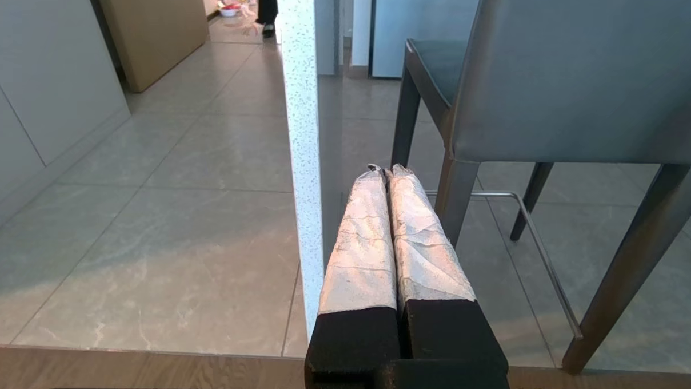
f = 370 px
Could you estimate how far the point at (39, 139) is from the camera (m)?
1.234m

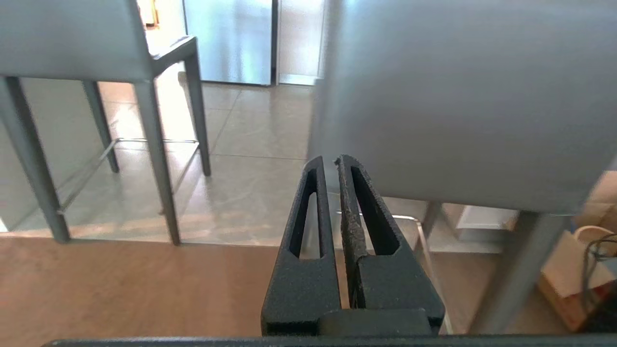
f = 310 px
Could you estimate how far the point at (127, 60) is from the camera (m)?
0.688m

